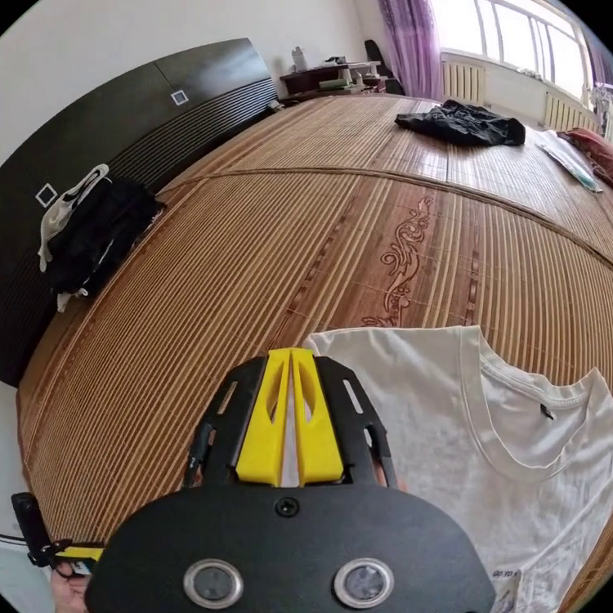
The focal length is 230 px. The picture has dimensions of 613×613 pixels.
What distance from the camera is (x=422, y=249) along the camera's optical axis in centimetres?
30.2

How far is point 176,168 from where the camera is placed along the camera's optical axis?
36.92 inches

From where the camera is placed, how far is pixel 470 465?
0.509 ft

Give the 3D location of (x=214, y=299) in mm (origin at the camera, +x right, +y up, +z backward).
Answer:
(-145, 13, -346)

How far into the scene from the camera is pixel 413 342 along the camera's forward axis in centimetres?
23.1

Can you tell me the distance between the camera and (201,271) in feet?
1.310

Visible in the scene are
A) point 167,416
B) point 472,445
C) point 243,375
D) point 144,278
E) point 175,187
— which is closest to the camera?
point 243,375

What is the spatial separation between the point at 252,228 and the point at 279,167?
232 mm

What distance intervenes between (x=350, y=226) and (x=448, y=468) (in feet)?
1.137

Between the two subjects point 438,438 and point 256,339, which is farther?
point 256,339

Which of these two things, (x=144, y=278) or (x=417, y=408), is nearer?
(x=417, y=408)

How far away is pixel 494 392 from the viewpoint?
0.179m

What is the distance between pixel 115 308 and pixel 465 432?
651 mm

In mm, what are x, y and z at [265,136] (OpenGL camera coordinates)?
(-157, 696, -795)

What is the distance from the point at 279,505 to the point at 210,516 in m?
0.017

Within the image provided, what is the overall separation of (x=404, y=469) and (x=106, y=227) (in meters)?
0.756

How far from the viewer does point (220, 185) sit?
569mm

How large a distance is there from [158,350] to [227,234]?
0.261m

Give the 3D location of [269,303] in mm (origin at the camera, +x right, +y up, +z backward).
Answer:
(-52, 5, -318)

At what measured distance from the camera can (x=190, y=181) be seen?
2.250 ft

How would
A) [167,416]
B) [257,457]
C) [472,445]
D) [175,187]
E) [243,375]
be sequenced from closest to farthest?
[257,457] < [243,375] < [472,445] < [167,416] < [175,187]

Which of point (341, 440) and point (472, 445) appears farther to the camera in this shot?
point (472, 445)

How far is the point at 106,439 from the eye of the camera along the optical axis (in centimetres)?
25.2
